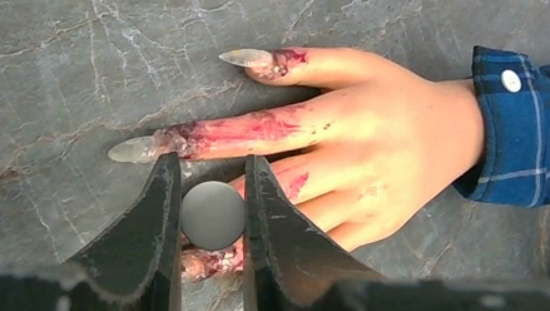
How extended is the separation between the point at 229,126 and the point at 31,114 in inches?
2.70

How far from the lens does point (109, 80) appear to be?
187 millimetres

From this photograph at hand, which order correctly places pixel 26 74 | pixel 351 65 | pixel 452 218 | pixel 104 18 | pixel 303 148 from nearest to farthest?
pixel 26 74, pixel 104 18, pixel 303 148, pixel 351 65, pixel 452 218

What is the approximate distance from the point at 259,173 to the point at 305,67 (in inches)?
4.30

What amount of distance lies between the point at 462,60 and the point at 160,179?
297 millimetres

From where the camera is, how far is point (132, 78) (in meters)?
0.193

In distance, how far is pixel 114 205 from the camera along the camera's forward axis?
0.608 feet

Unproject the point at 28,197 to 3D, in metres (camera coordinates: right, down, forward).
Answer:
(-0.078, 0.013, 0.165)

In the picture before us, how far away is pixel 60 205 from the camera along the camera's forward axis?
17.2cm

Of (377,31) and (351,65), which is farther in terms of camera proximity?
(377,31)

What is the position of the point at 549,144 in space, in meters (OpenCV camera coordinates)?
(0.150, -0.007, 0.313)

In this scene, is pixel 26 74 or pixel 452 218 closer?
pixel 26 74

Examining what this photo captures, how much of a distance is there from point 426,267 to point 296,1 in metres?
0.163

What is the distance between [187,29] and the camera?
0.212 meters

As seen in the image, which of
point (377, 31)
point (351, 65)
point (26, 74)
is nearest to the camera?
point (26, 74)

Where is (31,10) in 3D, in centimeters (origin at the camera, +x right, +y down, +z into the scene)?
(-8.1, -4.8, 16.9)

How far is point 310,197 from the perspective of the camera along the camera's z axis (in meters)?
0.216

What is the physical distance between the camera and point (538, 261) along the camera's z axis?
0.415m

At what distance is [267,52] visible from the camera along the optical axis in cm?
22.0

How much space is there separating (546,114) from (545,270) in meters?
0.160

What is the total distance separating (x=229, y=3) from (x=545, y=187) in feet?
0.675

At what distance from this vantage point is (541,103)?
308mm

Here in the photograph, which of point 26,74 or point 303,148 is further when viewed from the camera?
point 303,148
